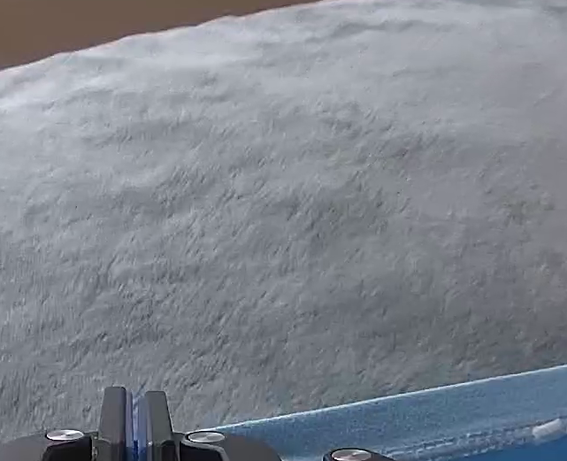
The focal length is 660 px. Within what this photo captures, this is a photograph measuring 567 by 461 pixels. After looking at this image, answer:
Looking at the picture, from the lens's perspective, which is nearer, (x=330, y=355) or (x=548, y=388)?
(x=548, y=388)

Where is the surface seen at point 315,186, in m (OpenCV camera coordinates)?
(0.015, -0.021, 0.314)

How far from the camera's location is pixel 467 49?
1.483 feet

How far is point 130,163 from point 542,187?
0.210 meters

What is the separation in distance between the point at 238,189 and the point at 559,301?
155mm

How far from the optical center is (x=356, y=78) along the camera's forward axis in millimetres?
416

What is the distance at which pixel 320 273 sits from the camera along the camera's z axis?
0.263m

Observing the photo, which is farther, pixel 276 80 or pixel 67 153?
pixel 276 80

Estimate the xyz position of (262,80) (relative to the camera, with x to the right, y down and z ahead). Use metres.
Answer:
(-0.012, -0.095, 0.416)

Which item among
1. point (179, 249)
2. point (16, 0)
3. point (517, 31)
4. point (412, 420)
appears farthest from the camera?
point (16, 0)

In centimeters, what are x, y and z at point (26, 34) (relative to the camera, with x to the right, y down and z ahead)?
(-43.8, -34.9, 106.4)

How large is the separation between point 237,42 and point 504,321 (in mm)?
325

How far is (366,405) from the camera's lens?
0.165 metres

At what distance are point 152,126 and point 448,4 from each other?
30.9 centimetres

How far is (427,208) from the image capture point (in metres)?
0.297

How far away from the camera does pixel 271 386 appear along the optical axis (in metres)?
0.217

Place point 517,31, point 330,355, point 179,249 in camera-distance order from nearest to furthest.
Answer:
1. point 330,355
2. point 179,249
3. point 517,31

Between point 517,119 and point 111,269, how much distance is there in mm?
244

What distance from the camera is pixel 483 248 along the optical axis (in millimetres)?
272

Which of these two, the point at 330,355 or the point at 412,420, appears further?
the point at 330,355

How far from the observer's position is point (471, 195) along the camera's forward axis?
30.5 cm

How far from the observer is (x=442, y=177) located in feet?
1.041

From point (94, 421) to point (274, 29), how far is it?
0.379 metres
